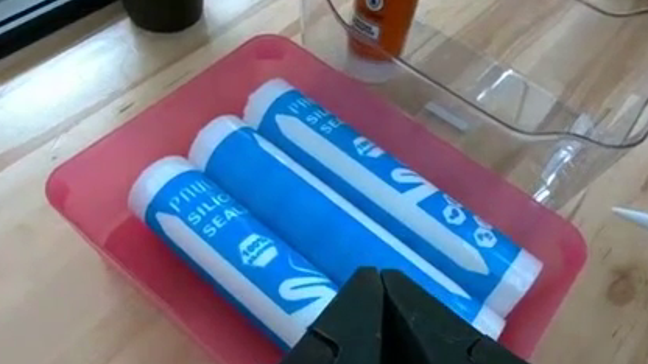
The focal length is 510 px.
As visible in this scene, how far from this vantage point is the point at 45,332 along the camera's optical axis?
0.964 feet

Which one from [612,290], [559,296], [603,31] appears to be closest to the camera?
[559,296]

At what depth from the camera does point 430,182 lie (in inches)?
13.14

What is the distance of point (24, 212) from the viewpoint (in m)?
0.34

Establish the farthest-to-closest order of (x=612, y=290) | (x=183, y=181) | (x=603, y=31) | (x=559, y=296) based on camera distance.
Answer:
(x=603, y=31) > (x=612, y=290) > (x=183, y=181) > (x=559, y=296)

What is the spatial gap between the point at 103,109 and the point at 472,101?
30.2cm

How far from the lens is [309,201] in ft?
1.01

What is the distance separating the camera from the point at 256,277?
10.81 inches

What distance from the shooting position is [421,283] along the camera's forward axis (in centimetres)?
28.2

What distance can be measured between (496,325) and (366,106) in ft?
0.53

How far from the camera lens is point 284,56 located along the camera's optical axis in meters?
0.36

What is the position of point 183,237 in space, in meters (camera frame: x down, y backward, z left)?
(0.032, -0.292, 0.081)

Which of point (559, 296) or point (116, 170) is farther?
point (116, 170)

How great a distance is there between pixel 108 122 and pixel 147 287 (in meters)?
0.14

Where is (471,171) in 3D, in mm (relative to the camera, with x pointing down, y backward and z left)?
(-6, -318, -94)

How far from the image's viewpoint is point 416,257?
293mm

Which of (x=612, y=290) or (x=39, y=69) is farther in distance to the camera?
(x=39, y=69)

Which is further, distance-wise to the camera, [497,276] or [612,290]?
[612,290]

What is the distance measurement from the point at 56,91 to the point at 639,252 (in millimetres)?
461

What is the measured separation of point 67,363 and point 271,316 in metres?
0.12

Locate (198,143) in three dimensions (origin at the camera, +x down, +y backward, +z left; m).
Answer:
(-0.024, -0.332, 0.081)

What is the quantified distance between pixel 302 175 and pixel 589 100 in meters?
0.30

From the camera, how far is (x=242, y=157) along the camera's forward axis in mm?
323
